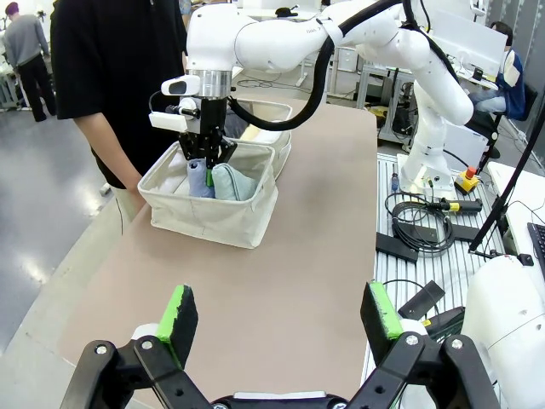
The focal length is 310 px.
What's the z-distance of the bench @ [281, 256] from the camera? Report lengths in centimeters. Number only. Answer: 66.9
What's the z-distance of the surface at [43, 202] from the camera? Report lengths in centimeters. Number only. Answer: 206.9
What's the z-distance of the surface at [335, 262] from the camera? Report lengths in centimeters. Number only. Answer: 66.2
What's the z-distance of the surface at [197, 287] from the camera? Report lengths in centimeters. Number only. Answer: 61.0
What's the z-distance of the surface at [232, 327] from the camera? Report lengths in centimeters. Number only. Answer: 55.1
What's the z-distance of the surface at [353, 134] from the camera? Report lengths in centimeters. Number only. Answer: 104.7
